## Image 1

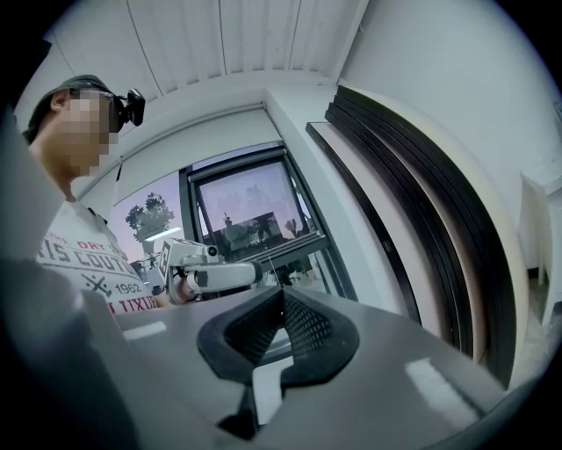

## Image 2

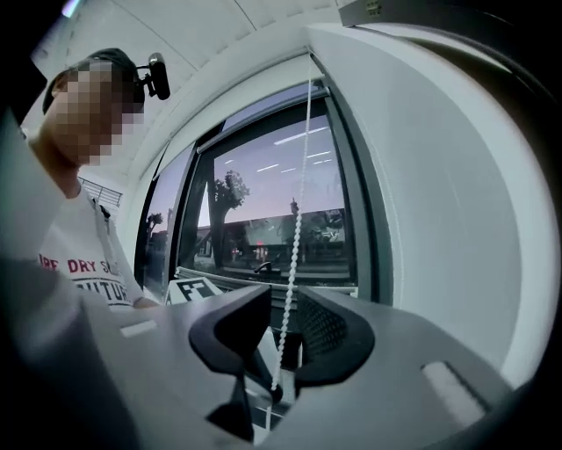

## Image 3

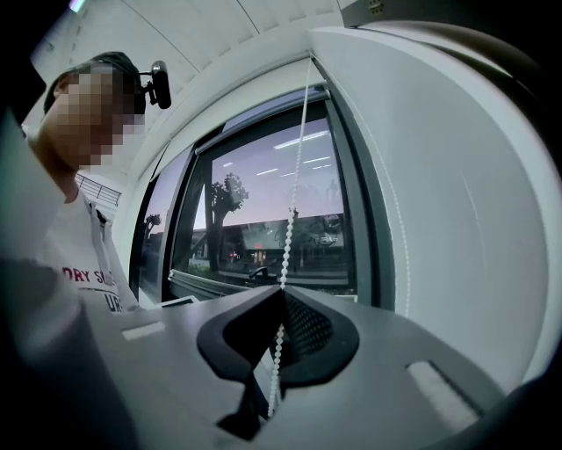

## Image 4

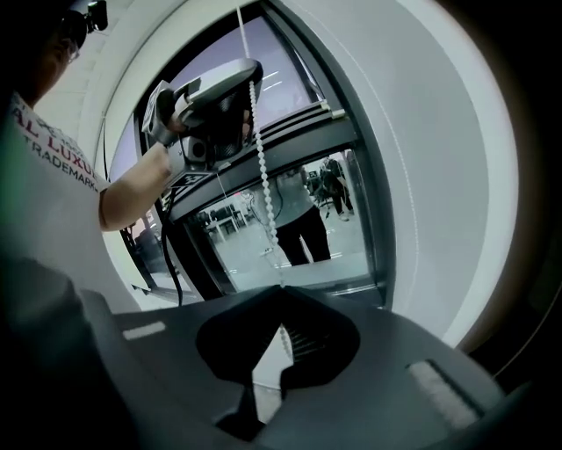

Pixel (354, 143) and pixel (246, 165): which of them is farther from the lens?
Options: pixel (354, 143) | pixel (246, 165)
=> pixel (246, 165)
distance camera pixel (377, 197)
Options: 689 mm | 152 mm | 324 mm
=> 324 mm
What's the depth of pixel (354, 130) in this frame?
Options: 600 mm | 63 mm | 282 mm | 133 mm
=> 282 mm
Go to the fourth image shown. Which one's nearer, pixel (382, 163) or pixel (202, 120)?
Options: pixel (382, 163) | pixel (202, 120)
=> pixel (202, 120)
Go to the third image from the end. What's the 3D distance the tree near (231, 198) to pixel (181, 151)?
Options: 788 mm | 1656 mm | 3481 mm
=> 788 mm
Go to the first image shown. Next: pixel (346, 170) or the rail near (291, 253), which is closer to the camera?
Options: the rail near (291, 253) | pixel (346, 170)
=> pixel (346, 170)
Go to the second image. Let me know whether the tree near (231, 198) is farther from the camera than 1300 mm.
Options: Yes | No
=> No
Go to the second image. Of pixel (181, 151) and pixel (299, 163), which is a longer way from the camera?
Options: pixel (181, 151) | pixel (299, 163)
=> pixel (181, 151)
